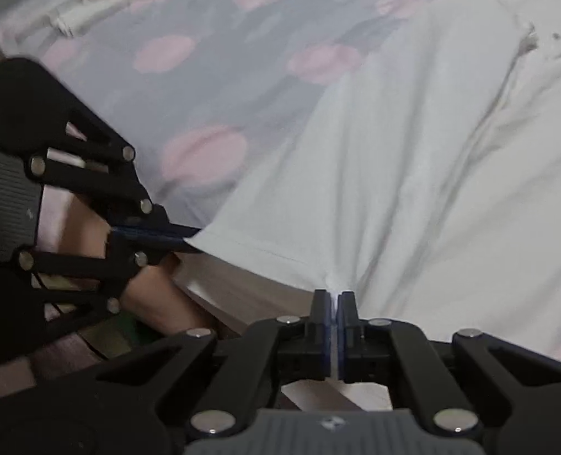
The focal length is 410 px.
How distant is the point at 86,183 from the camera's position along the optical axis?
0.181 meters

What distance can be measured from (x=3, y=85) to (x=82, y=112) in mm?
43

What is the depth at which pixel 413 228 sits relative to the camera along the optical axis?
0.248 meters

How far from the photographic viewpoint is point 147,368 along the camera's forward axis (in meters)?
0.076

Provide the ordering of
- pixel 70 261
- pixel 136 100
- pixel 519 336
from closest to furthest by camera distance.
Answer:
pixel 70 261 < pixel 519 336 < pixel 136 100

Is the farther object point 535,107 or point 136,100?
point 136,100

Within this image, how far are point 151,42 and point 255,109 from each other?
0.645 ft

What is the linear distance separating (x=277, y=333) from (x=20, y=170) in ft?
0.452

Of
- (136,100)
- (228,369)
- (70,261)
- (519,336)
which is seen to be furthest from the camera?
(136,100)

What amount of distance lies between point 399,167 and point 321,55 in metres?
0.165

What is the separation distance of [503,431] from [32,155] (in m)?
0.191

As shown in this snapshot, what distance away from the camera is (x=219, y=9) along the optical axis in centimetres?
45.6

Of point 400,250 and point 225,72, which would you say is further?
point 225,72

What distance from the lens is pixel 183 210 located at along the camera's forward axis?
0.295 metres

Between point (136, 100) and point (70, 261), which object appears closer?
point (70, 261)

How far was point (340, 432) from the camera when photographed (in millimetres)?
52

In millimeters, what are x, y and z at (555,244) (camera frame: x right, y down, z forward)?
(181, 14, 231)

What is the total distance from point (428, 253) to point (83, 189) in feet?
0.654

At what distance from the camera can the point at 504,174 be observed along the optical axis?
271 millimetres

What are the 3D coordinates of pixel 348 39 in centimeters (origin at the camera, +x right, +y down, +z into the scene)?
(6.5, -18.9, 38.3)

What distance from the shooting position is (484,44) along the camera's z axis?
35.1cm

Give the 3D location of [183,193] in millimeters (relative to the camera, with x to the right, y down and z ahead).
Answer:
(-73, -25, 303)

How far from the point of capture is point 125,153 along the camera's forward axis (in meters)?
0.202
